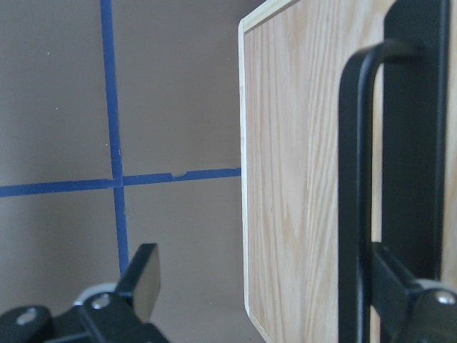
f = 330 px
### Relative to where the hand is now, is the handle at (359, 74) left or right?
Right for the handle at (359, 74).

